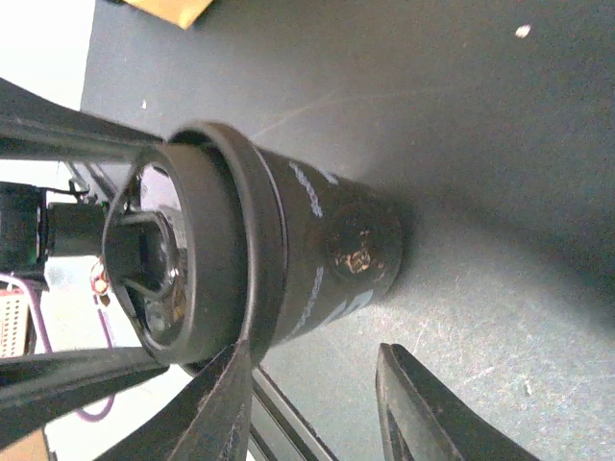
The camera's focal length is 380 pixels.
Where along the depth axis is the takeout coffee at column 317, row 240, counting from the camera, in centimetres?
12 centimetres
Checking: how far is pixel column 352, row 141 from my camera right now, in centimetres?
20 centimetres
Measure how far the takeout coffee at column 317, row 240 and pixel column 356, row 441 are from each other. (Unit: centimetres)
13 centimetres
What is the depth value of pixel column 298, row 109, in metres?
0.23 metres
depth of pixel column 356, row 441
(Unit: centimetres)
20 centimetres
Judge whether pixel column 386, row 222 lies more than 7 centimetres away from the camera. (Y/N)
Y
